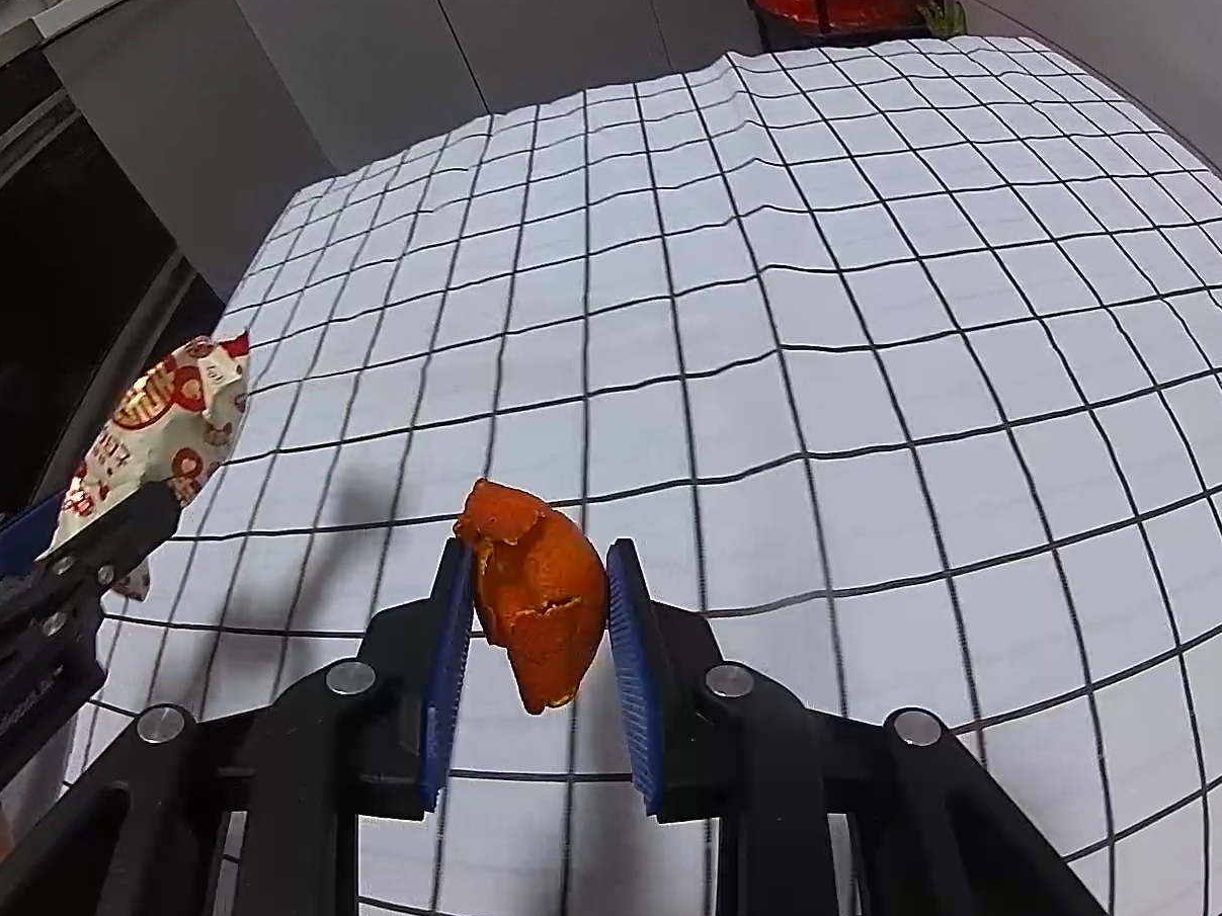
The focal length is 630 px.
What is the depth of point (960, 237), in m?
0.23
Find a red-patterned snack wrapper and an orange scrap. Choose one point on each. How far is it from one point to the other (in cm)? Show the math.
Red-patterned snack wrapper: pixel (170, 429), depth ~ 17.0 cm
Orange scrap: pixel (542, 580), depth ~ 10.8 cm
Difference across the image ~ 11.7 cm
Depth difference = 17.0 - 10.8 = 6.2 cm
Straight-line distance = sqrt(difference across the image**2 + depth difference**2) = sqrt(11.7**2 + 6.2**2) = 13.2 cm
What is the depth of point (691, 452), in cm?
21.0
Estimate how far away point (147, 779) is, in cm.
5.2
